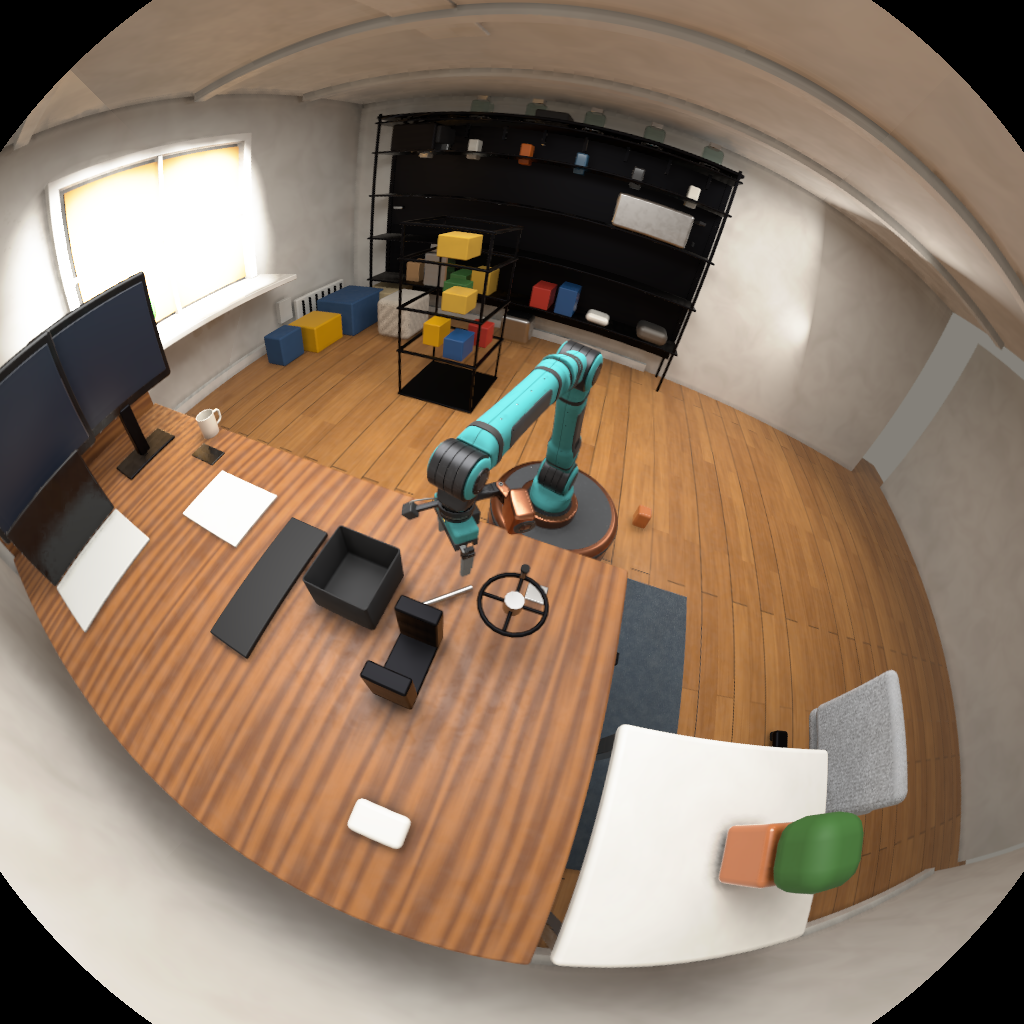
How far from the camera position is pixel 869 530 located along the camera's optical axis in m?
2.853

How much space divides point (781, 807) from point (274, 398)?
3.761 m

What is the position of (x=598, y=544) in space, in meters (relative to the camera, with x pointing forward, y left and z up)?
(1.558, -0.365, -0.137)

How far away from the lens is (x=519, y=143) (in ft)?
7.799

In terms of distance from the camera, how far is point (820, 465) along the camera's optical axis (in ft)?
11.343

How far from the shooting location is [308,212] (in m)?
2.626

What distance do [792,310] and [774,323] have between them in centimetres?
26.6

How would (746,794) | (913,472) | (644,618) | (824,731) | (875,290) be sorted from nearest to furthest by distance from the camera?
(746,794)
(824,731)
(644,618)
(875,290)
(913,472)

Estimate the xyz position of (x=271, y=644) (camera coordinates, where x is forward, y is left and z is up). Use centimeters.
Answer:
(75.3, 58.8, -32.4)

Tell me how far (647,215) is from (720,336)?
5.083 feet

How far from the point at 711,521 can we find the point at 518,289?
9.929ft

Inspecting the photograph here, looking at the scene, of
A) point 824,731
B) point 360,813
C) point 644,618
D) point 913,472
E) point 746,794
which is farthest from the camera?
point 913,472

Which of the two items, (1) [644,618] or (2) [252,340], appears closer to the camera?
(1) [644,618]

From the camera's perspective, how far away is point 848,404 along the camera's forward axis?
311.0 cm

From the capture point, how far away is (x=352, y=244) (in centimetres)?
354.6

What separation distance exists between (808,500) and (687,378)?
1.881 m

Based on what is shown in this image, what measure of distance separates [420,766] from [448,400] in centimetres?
257.1

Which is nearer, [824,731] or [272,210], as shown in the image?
[824,731]

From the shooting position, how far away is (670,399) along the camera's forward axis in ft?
11.576

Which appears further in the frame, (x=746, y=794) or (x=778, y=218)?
(x=778, y=218)

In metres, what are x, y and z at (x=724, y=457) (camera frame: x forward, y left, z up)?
(3.019, -1.922, 0.493)

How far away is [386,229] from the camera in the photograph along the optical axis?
132.66 inches

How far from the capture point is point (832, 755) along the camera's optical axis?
0.803 m
